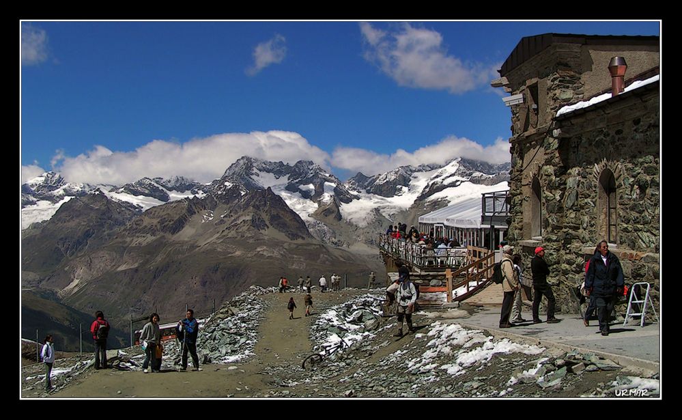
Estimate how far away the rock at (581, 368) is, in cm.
913.3
